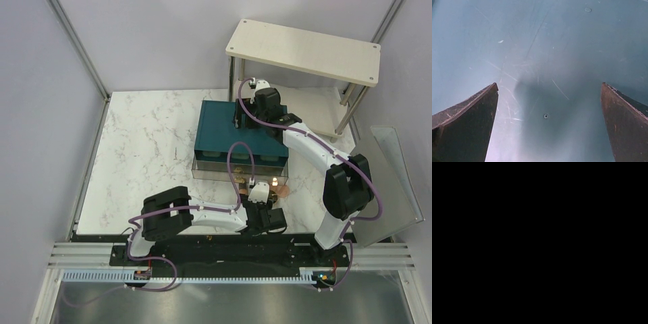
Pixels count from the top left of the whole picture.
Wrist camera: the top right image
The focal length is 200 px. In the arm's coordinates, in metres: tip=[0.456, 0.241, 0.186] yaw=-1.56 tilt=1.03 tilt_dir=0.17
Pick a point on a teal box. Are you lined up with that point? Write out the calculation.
Teal box: pixel (557, 30)
Where the gripper would land if lowered vertically: (552, 90)
Error right in the image ≈ 0.005 m
Error up in the image ≈ 0.048 m
Image right, in the arm's axes = (cos(yaw), sin(yaw)) = (cos(-1.56), sin(-1.56)) = (0.011, -1.000)
Image up, in the arm's axes = (-sin(yaw), cos(yaw)) = (1.000, 0.011)
Move = error right × image right + error up × image up = 0.005 × (0.011, -1.000) + 0.048 × (1.000, 0.011) = (0.048, -0.004) m
Goal = tip + move = (0.456, 0.241) + (0.048, -0.004) = (0.504, 0.237) m
Length of the move = √(0.048² + (-0.004)²) = 0.048 m
Lined up (within 0.02 m)? 0.048 ≥ 0.02, so no
